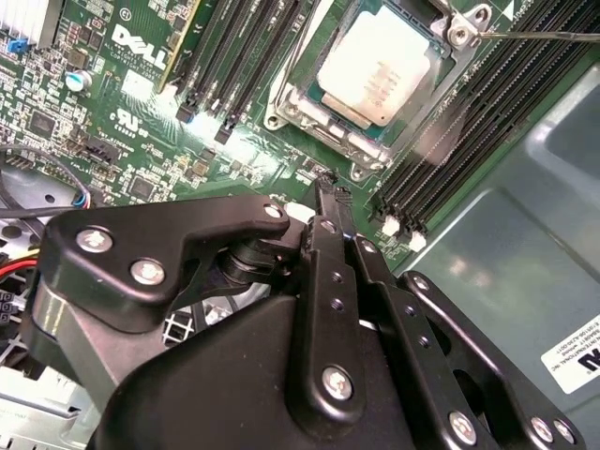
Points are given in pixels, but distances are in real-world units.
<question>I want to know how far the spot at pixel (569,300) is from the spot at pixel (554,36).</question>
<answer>0.099 m</answer>
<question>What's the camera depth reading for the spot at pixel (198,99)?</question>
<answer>0.180 m</answer>
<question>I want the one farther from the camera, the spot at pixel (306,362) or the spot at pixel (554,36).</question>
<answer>the spot at pixel (554,36)</answer>
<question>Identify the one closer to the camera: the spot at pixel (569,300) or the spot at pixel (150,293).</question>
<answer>the spot at pixel (150,293)</answer>
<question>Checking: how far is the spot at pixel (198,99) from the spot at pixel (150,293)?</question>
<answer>0.137 m</answer>
